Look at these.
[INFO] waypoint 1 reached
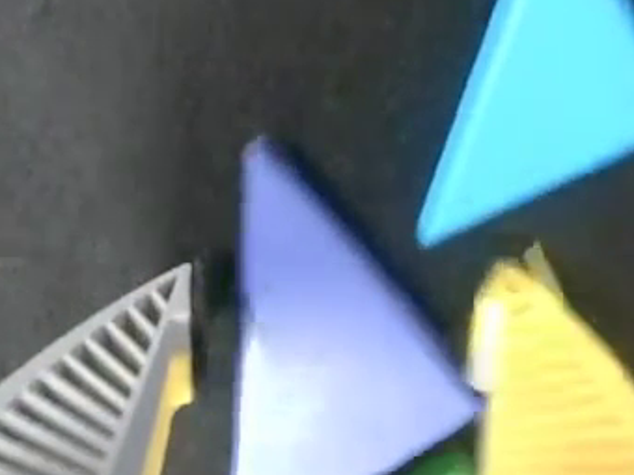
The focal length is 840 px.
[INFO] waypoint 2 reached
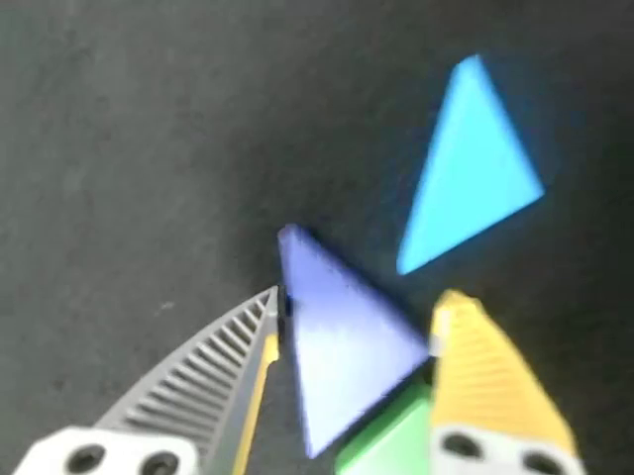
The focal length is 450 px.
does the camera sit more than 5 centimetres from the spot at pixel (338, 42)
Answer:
yep
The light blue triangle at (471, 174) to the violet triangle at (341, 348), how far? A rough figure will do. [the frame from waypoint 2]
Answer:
It's about 6 centimetres.
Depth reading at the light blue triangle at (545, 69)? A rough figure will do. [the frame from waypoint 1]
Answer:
The depth is 11 centimetres.
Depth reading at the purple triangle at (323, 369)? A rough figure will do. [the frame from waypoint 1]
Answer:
13 centimetres or so.
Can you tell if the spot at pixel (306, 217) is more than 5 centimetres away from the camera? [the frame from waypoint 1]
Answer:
yep
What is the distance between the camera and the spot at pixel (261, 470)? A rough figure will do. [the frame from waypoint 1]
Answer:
Approximately 14 centimetres.
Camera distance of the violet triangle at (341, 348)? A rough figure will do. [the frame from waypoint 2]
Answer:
Roughly 13 centimetres.
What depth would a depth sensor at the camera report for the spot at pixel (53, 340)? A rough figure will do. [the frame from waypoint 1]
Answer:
13 centimetres.
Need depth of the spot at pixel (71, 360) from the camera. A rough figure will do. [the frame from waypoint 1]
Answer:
Somewhere near 10 centimetres.
